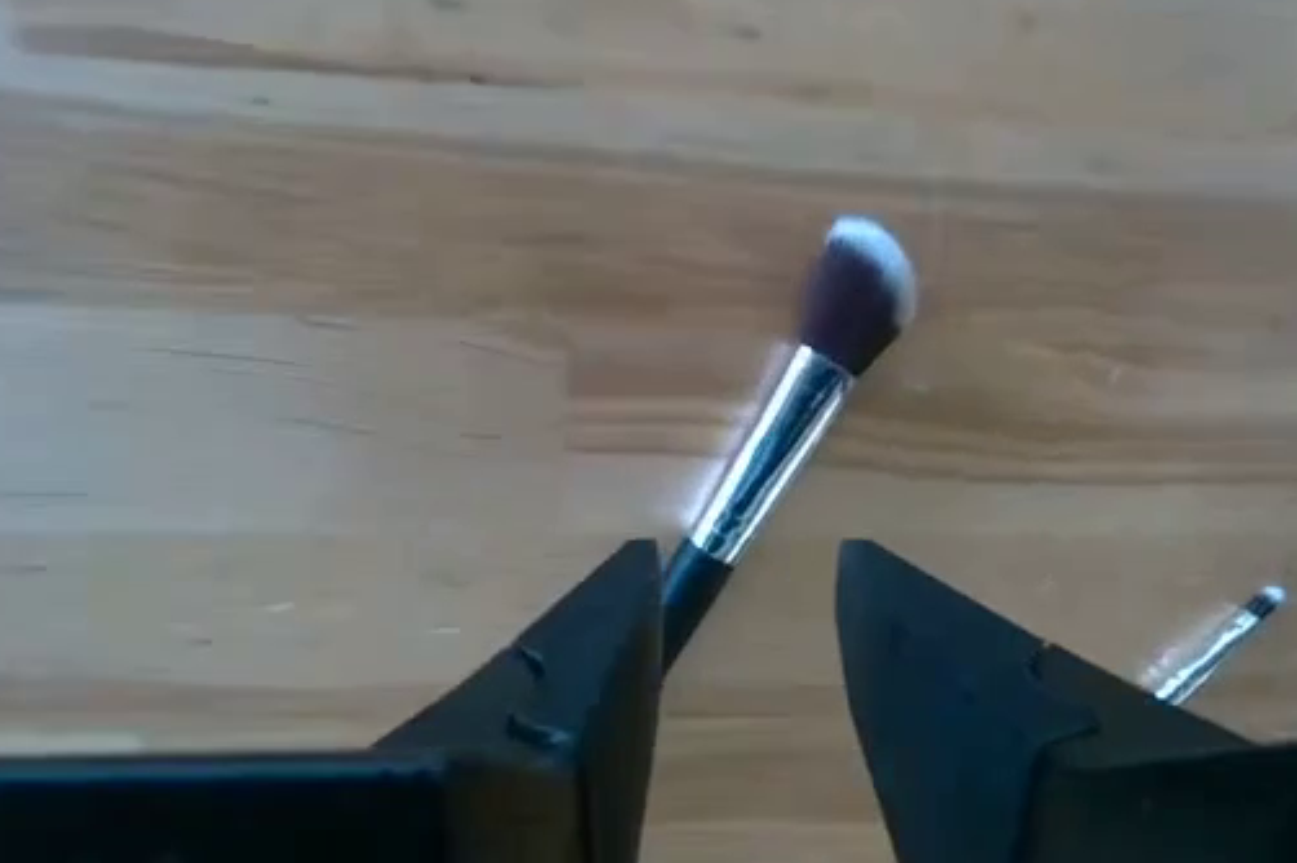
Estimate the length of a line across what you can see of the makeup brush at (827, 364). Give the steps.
Real size ≈ 8.6 cm
Opposite edges: (712, 604), (890, 234)
Size in pixels = √((890 − 712)² + (604 − 234)²) = 411 px
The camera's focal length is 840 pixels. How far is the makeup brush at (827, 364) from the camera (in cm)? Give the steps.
Depth = focal length × real size / size in pixels = 840 × 8.6 / 411 = 17.6 cm
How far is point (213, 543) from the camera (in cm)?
16.7
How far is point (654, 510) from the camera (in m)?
0.179
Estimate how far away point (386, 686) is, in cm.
17.8
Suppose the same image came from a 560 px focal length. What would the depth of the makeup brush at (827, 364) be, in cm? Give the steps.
Depth = focal length × real size / size in pixels = 560 × 8.6 / 411 = 11.7 cm
